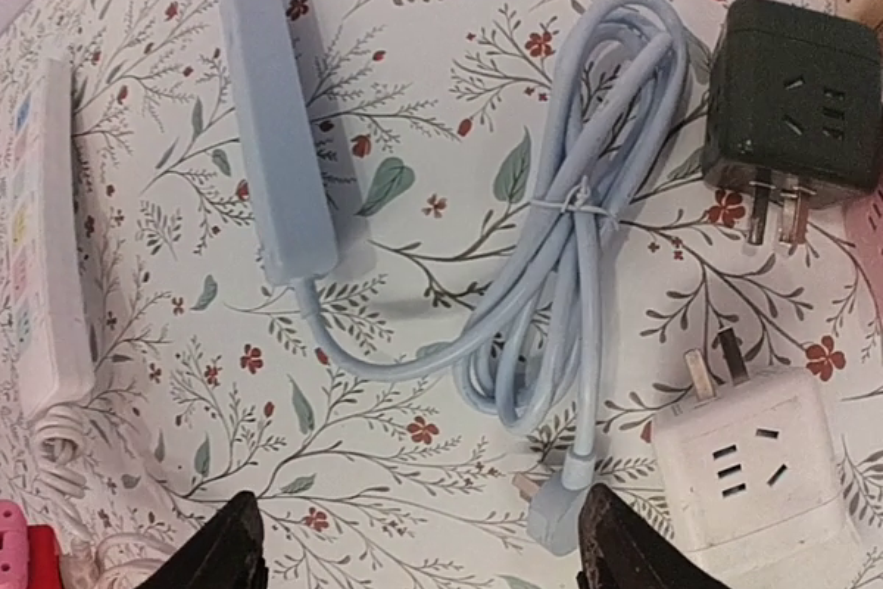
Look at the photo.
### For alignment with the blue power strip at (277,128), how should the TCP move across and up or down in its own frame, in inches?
It's 2.4 in left and 2.0 in up in the gripper's frame.

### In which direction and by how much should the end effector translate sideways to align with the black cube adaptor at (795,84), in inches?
Roughly 4.5 in right.

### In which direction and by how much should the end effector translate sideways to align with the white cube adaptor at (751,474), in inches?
Roughly 3.9 in right.

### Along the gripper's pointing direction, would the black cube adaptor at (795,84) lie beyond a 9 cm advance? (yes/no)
no

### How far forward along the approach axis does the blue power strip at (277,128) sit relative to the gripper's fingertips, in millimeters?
Looks like 152 mm.

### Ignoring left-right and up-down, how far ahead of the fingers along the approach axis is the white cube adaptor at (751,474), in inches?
Approx. 0.6 in.

